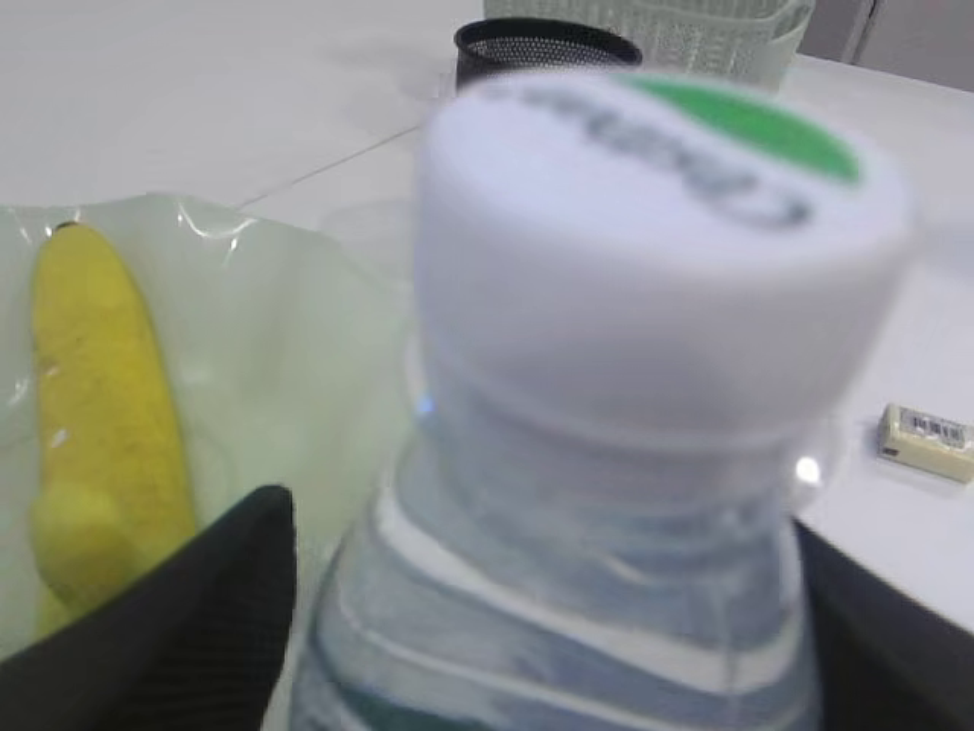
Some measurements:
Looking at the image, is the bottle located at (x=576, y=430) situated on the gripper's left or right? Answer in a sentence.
With the gripper as reference, the bottle located at (x=576, y=430) sits to the right.
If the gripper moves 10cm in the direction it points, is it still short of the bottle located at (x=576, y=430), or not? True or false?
True.
